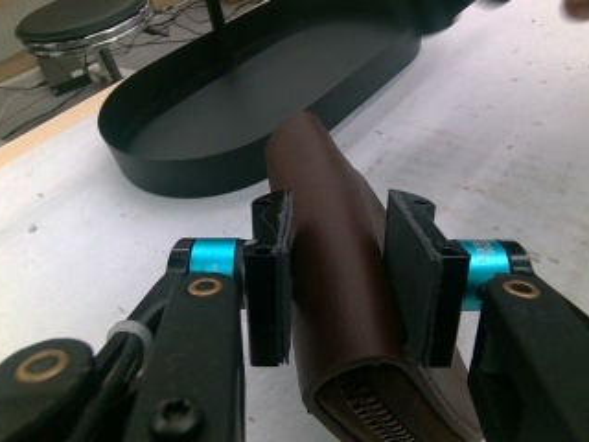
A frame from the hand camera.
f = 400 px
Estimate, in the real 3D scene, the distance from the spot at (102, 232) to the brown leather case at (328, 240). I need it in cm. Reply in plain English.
~19.4 centimetres
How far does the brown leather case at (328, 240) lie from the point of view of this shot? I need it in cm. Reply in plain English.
I'd estimate 9.0 centimetres.
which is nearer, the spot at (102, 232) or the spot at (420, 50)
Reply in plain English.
The spot at (102, 232) is in front.
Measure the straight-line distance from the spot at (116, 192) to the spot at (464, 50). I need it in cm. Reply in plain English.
Around 29.5 centimetres, point to point.
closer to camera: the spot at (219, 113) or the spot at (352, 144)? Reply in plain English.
The spot at (352, 144) is closest.
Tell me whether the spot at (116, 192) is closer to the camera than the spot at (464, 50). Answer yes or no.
yes
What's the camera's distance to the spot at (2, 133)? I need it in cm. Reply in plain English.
Estimated at 165.3 centimetres.
